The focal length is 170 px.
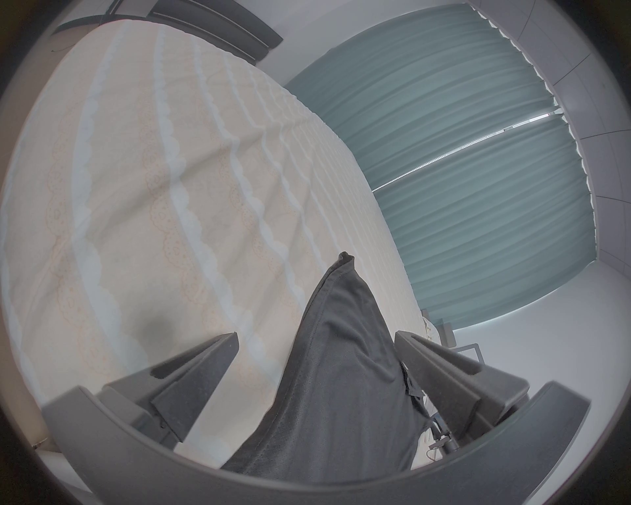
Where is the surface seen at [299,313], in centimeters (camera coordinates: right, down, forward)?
(-1.6, 6.4, 17.2)

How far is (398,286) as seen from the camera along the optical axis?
71.1 cm

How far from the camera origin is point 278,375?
124 mm

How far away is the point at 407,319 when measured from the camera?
0.668 metres

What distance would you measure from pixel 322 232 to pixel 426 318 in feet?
5.614

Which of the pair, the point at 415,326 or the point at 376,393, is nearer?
the point at 376,393

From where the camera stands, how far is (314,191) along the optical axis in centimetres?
30.8

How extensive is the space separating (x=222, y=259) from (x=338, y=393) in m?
0.196

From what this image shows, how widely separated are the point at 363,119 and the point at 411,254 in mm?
1356

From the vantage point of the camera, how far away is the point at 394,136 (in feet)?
4.097

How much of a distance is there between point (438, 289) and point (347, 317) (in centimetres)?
170.7

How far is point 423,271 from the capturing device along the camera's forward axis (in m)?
1.462

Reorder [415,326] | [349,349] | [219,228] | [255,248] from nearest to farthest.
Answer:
[219,228]
[255,248]
[349,349]
[415,326]

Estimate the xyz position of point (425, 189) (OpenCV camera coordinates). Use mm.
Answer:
(964, -547, 1273)

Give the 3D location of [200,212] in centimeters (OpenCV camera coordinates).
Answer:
(-9.3, -3.3, 12.1)

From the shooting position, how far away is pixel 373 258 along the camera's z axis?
489 millimetres

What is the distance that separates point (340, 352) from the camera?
0.652 ft

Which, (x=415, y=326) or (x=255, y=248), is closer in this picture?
(x=255, y=248)

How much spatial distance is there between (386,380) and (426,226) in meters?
1.458

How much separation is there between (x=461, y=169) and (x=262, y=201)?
5.590 feet

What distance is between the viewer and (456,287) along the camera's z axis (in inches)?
53.00

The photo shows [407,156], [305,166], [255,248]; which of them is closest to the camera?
[255,248]
